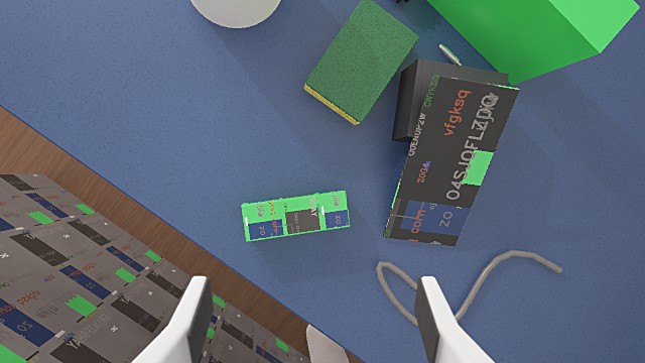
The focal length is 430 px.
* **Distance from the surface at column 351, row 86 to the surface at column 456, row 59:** 11.3 centimeters
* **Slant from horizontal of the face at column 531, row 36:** 90 degrees
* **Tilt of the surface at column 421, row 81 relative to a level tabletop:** 0 degrees
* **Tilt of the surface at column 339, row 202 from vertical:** 90 degrees
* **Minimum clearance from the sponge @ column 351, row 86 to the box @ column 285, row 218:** 6.3 centimeters
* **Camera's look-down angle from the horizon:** 84 degrees
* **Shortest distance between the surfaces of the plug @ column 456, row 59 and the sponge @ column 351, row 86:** 2.7 centimeters
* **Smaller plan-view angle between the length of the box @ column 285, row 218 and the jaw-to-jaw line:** 8 degrees
